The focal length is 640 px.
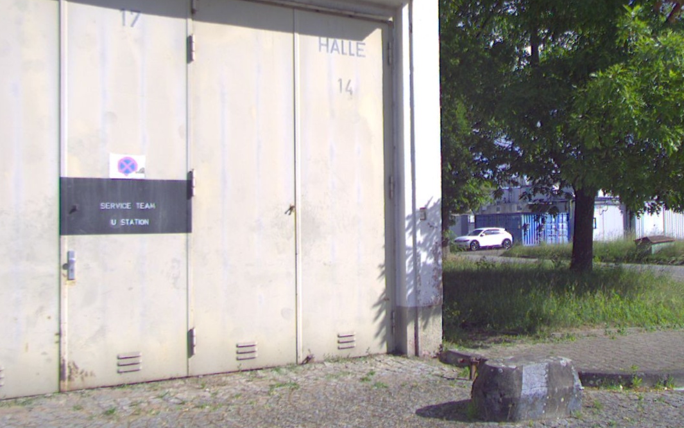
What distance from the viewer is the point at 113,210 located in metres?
5.81

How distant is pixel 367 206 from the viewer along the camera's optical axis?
6894 millimetres

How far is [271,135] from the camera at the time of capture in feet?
21.1

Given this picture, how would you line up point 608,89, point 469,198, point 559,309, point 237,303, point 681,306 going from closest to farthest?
1. point 237,303
2. point 608,89
3. point 559,309
4. point 681,306
5. point 469,198

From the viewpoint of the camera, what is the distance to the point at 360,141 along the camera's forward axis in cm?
687

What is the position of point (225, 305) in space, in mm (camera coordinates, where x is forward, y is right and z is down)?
(6204, -1109, 844)

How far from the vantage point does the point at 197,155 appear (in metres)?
6.13

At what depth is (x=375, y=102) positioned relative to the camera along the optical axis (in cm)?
693

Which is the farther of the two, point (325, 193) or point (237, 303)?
point (325, 193)

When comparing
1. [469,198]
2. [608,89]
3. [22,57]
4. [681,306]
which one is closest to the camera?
[22,57]

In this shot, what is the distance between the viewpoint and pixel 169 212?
598cm

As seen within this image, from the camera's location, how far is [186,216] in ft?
19.8

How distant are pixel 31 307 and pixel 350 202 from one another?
10.2 feet

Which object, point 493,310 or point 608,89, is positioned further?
point 493,310

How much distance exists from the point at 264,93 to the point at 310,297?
204cm

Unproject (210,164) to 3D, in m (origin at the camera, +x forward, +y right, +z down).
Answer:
(6.18, -1.25, -0.46)

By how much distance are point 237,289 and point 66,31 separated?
2.67 metres

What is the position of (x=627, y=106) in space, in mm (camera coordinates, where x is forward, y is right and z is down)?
(6656, 3077, -1112)

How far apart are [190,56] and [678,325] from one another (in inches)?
283

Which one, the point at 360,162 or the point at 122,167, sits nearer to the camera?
the point at 122,167

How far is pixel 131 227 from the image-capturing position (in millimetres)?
5870

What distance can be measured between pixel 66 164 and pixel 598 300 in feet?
22.9

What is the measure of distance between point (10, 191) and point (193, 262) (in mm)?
1612
